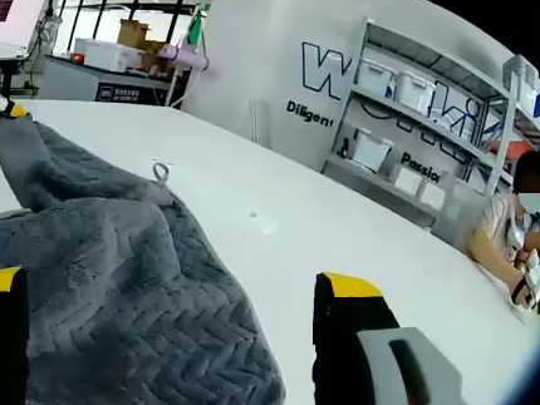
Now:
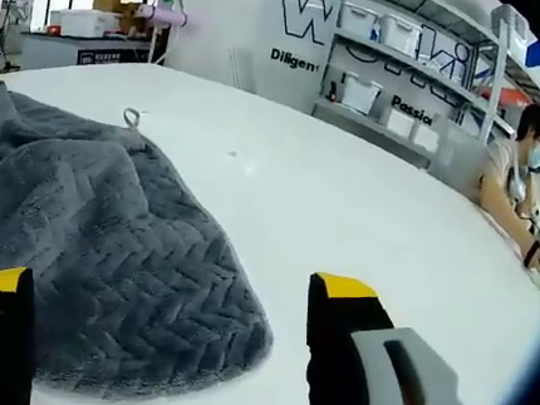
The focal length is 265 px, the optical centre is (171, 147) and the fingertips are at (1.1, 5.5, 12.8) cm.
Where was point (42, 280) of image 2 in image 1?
[80, 332]
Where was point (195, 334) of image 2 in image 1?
[220, 387]
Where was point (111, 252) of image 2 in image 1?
[146, 310]
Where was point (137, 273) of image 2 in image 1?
[171, 331]
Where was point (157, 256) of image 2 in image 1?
[188, 316]
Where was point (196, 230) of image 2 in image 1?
[223, 293]
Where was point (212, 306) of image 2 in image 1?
[236, 364]
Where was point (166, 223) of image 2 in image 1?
[198, 287]
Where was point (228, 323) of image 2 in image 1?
[249, 378]
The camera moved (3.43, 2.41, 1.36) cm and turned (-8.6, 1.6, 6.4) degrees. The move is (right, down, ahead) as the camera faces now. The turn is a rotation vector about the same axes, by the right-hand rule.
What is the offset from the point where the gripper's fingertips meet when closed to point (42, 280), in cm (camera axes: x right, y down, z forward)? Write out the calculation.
Match in image 1: (80, 332)
Lens distortion: too large to triangulate
Depth: about 15.2 cm
Right of the camera: about -9.0 cm
Down from the camera: about 9.3 cm
From the fingertips = (right, down, depth) - fingertips = (-9.0, 9.3, 15.2) - (1.1, 5.5, 12.8) = (-10.1, 3.8, 2.4) cm
If I closed now, would that point be between the fingertips? no
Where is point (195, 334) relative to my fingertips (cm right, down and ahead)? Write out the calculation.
Match in image 1: (220, 387)
Lens distortion: too large to triangulate
Depth: about 14.0 cm
Right of the camera: about 1.6 cm
Down from the camera: about 12.1 cm
From the fingertips = (right, down, depth) - fingertips = (1.6, 12.1, 14.0) - (1.1, 5.5, 12.8) = (0.5, 6.6, 1.2) cm
If I closed now, would that point be between the fingertips? no
